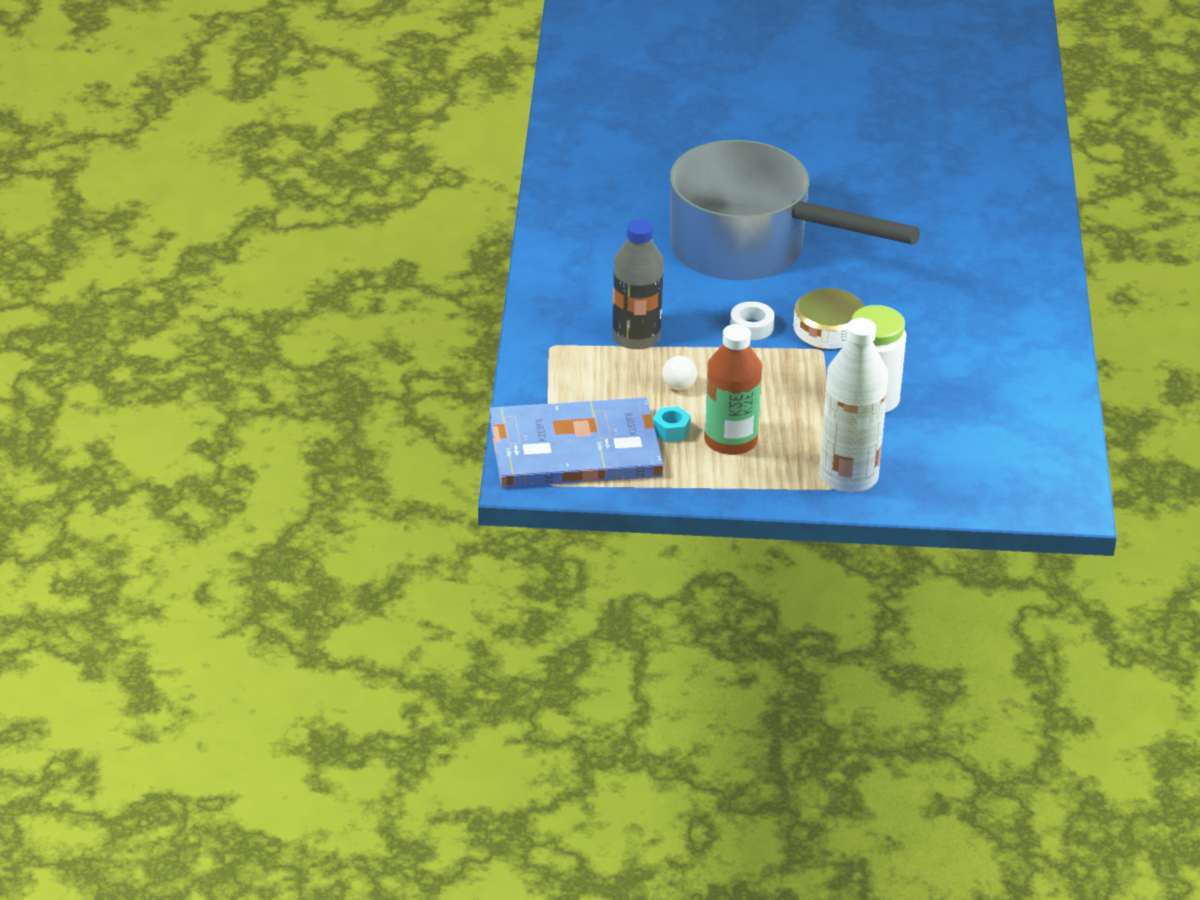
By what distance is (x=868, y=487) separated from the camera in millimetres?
3522

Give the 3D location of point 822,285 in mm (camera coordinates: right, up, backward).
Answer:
(271, 201, -3829)

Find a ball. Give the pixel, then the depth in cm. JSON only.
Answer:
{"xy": [679, 373], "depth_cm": 363.2}

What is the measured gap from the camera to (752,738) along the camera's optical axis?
4254 mm

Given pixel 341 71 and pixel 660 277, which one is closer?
pixel 660 277

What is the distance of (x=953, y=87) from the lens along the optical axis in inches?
164.98

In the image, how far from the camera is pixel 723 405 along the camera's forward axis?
3525 mm

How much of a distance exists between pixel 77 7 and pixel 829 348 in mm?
2443

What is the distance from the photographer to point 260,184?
528.1 cm

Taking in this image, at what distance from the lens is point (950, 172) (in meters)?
4.03

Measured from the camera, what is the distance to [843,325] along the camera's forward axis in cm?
370.7

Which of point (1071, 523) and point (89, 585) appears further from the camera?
point (89, 585)

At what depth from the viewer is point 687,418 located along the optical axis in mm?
3584

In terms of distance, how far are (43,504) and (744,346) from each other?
1.50 metres

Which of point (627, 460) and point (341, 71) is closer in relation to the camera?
point (627, 460)

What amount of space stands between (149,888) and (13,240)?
4.891ft

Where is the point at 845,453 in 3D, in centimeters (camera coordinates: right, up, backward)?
(27.2, -0.4, -348.5)

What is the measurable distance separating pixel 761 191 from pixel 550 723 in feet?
2.68
